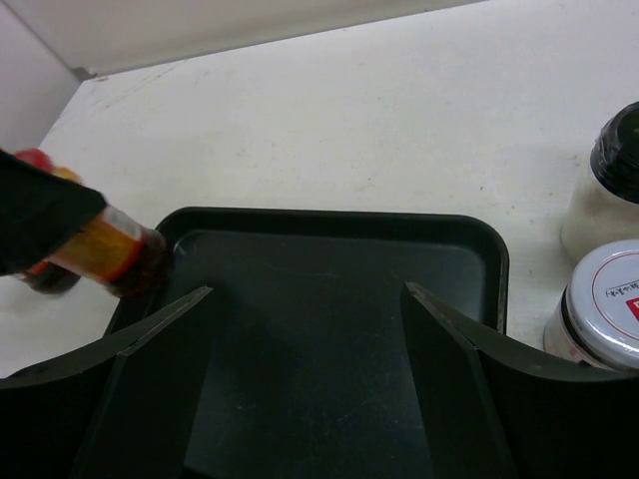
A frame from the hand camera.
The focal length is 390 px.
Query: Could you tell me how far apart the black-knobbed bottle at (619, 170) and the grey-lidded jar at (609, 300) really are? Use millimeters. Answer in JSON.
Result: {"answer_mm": 71}
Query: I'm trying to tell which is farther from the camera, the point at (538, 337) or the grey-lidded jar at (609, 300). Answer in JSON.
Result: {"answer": "point at (538, 337)"}
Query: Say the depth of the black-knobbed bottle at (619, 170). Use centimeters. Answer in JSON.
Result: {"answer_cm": 20.1}
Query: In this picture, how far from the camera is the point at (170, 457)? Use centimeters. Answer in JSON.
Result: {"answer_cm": 10.4}
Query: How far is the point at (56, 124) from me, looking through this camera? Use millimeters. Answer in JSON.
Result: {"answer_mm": 672}
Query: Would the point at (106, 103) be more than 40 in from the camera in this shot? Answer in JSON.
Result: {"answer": false}
